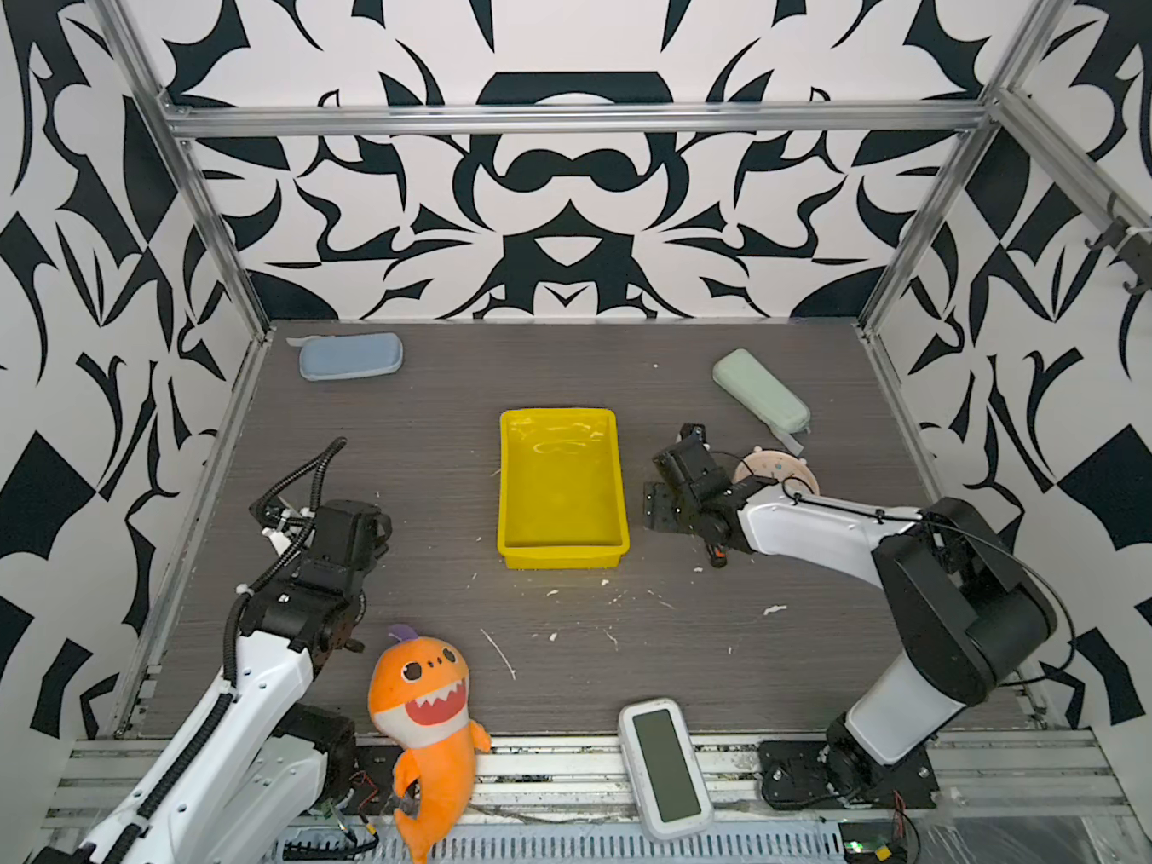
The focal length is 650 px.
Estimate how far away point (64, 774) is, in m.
0.759
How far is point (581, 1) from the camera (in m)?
0.843
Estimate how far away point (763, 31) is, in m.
0.879
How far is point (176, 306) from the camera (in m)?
1.013
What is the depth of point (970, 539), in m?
0.494
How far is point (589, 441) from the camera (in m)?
1.053
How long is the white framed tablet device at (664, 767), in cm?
14.2
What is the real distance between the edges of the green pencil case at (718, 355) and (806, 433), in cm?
19.6
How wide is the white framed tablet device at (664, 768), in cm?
8.3
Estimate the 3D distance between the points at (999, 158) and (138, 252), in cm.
127.2
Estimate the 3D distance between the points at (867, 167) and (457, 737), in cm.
101.9
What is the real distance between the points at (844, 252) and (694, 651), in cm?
75.6
